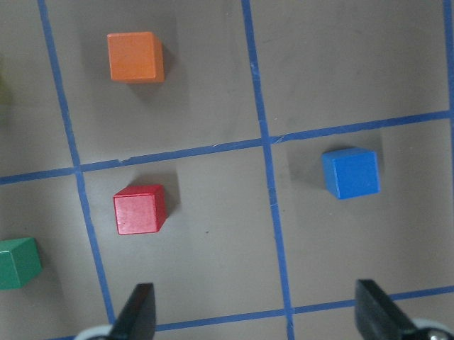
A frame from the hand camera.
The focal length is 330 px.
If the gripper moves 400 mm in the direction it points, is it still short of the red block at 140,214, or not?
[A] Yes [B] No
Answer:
[B] No
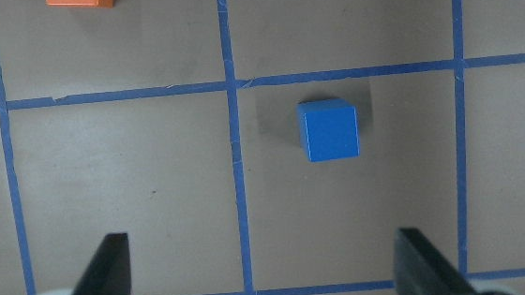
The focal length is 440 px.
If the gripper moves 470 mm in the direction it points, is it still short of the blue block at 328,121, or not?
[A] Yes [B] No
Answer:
[B] No
